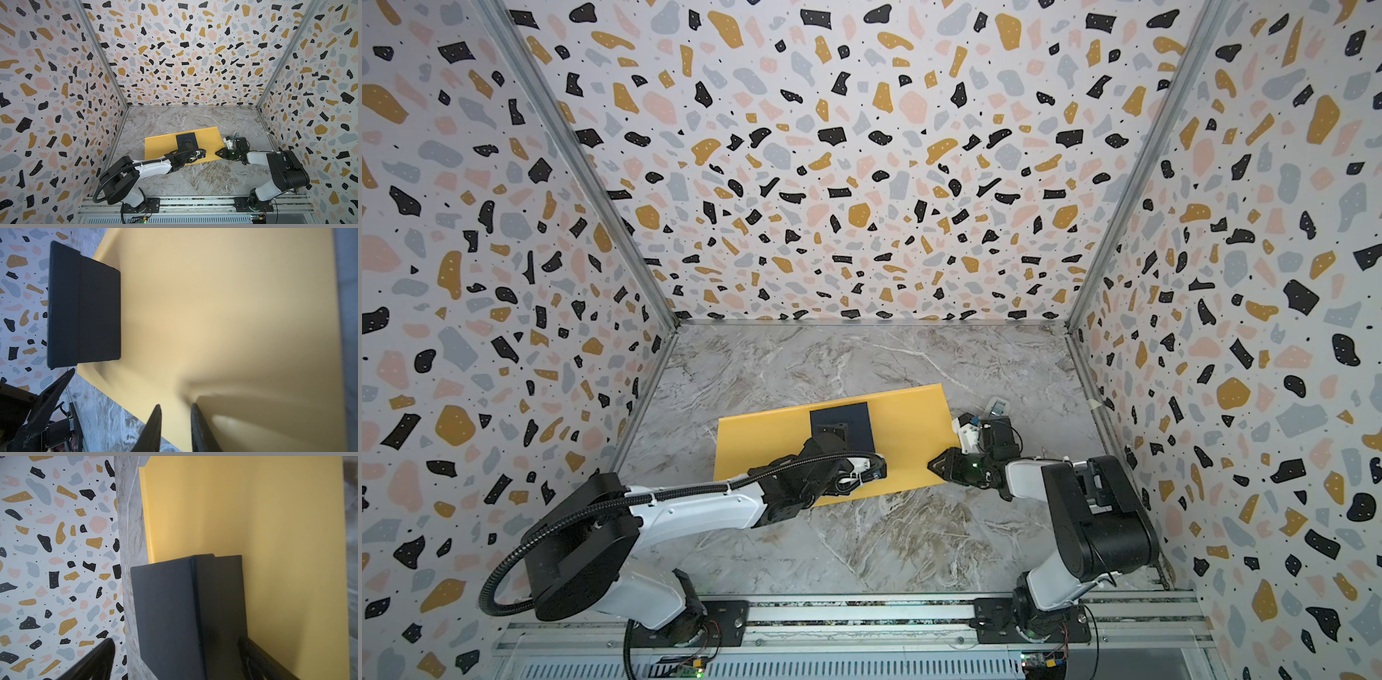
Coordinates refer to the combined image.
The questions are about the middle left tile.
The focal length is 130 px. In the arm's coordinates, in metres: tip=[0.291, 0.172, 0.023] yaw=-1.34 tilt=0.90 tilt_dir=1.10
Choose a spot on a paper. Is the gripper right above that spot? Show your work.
Paper: pixel (212, 305)
Where the gripper would land: (185, 406)
Gap right in the picture ≈ 0.028 m
Gap up in the picture ≈ 0.070 m
Picture right, in the arm's axes = (cos(yaw), sin(yaw)) = (cos(-1.34), sin(-1.34)) = (0.229, -0.973)
Picture up, in the arm's axes = (-sin(yaw), cos(yaw)) = (0.973, 0.229)
Move = gap right × picture right + gap up × picture up = 0.028 × (0.229, -0.973) + 0.070 × (0.973, 0.229) = (0.075, -0.011) m
Target = tip + move = (0.291, 0.172) + (0.075, -0.011) = (0.366, 0.161) m
Distance to move = √(0.075² + (-0.011)²) = 0.076 m
Lined up (within 0.02 m)? 0.076 ≥ 0.02, so no
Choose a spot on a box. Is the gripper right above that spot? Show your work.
Box: pixel (96, 315)
Where the gripper would land: (185, 406)
Gap right in the picture ≈ -0.114 m
Gap up in the picture ≈ 0.082 m
Picture right, in the arm's axes = (cos(yaw), sin(yaw)) = (cos(-1.34), sin(-1.34)) = (0.229, -0.973)
Picture up, in the arm's axes = (-sin(yaw), cos(yaw)) = (0.973, 0.229)
Move = gap right × picture right + gap up × picture up = -0.114 × (0.229, -0.973) + 0.082 × (0.973, 0.229) = (0.054, 0.130) m
Target = tip + move = (0.291, 0.172) + (0.054, 0.130) = (0.345, 0.302) m
Distance to move = √(0.054² + 0.130²) = 0.141 m
Lined up (within 0.02 m)? 0.141 ≥ 0.02, so no
